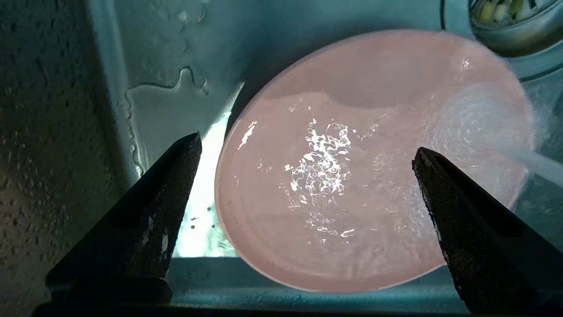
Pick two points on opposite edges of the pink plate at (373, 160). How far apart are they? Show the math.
Actual size ≈ 18.8 cm
Edge pixels: (223, 226), (525, 95)
Apparent size = √((525 - 223)² + (226 - 95)²) = 329 px
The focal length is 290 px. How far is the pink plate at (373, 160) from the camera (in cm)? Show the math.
Depth = focal length × actual size / apparent size = 290 × 18.8 / 329 = 16.6 cm
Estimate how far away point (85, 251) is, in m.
0.068
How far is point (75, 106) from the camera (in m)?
0.134
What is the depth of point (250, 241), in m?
0.194
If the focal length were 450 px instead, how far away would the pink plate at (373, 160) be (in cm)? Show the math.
Depth = focal length × actual size / apparent size = 450 × 18.8 / 329 = 25.7 cm
